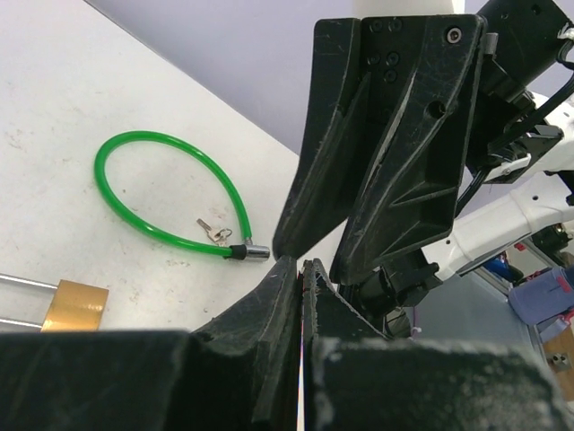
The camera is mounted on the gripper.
**how far past the spot at pixel [283, 329] is the spot at pixel [367, 40], depth-wise
(in centimetres)**
roughly 9.6 centimetres

**Depth-wise, which is further back, the spot at pixel [151, 327] or the spot at pixel [518, 397]?**
the spot at pixel [151, 327]

**Which object lies further away from the lens, the spot at pixel [87, 256] or the spot at pixel [244, 271]?**
the spot at pixel [244, 271]

**Estimate the distance from the camera to the spot at pixel [55, 376]. (in centimetres)**
roughly 3.3 centimetres

**Report the point-to-point distance between the spot at pixel [55, 376] and the spot at pixel [367, 40]. (in centimetres)**
roughly 19.2 centimetres

